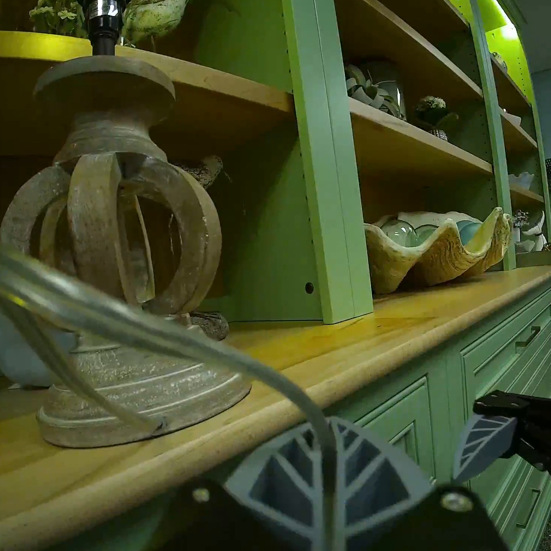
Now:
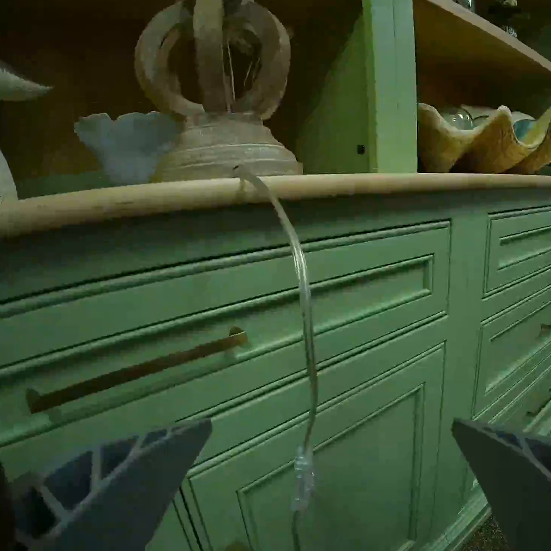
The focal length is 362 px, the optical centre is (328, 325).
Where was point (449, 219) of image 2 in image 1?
[424, 375]
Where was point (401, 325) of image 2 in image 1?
hidden
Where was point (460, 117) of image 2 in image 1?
[403, 230]
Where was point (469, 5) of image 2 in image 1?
[400, 112]
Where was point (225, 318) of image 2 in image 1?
out of view
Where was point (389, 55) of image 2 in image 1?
[333, 186]
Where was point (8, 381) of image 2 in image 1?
out of view
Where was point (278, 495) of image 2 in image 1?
out of view
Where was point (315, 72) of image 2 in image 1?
[251, 205]
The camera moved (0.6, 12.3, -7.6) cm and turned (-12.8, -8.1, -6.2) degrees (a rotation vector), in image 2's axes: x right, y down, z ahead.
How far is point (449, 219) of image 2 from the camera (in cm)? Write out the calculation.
In image 1: (424, 375)
Lens distortion: small
Without the rotation = (424, 375) rotated by (12.8, 8.1, 6.2) degrees = (478, 308)
Shift in y = 308 - 219 = 89 px
Pixels from centre = 308 - 325 = -17 px
Depth = (focal length * move down - pixels from centre * move ahead) / shift = (362 * 12.3 - (-17) * (-7.6)) / 89 = (4452.6 - 129.2) / 89 = 4323.4 / 89 = 48.6 cm
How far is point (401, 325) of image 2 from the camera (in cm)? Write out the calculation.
In image 1: hidden, so can't triangulate
Depth: about 46.3 cm
